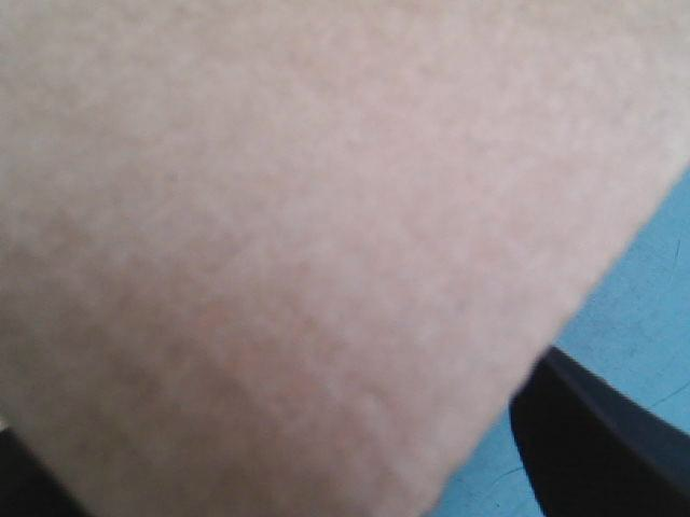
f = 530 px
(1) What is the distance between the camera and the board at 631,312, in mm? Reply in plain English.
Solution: Somewhere near 233 mm.
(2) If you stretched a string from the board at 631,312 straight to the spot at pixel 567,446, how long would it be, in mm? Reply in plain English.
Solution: Roughly 162 mm in a straight line.
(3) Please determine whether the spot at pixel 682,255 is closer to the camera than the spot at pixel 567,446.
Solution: No
